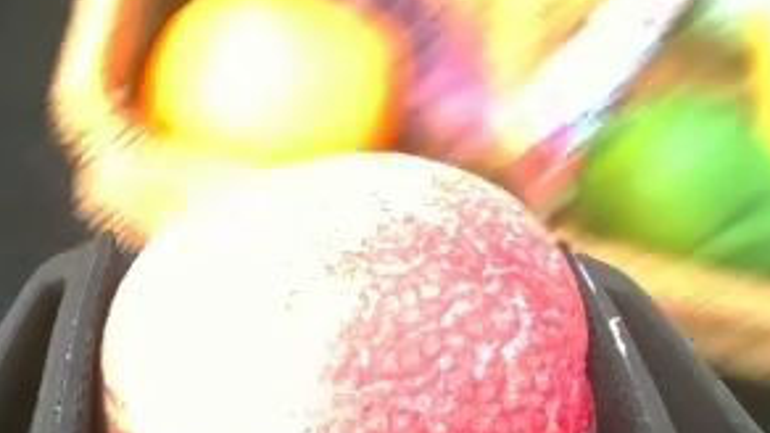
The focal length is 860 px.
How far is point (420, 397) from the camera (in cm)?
9.3
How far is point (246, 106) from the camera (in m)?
0.24
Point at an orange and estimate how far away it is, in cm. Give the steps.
Position in the image: (275, 59)
Edge pixels: (152, 56), (398, 87)
Size in the image = √((398 - 152)² + (87 - 56)²) = 248 px
Actual size ≈ 7.2 cm
Distance = focal length · actual size / size in the image = 860 · 7.2 / 248 = 25.0 cm
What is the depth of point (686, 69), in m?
0.33
